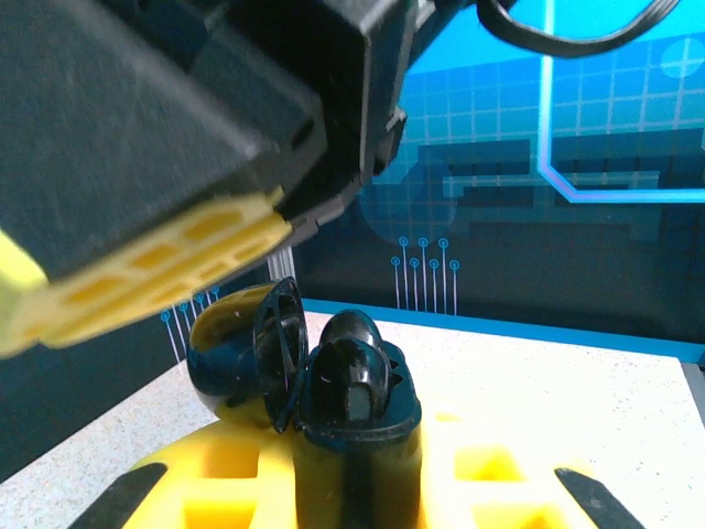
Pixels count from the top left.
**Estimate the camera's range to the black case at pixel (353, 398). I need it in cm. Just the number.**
6.4

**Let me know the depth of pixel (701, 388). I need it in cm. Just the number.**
51.1

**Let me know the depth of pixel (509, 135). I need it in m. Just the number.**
0.633

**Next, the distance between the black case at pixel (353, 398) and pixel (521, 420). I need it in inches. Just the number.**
19.6

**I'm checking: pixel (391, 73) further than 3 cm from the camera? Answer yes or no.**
Yes

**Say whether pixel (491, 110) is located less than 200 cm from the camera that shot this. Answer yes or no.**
Yes

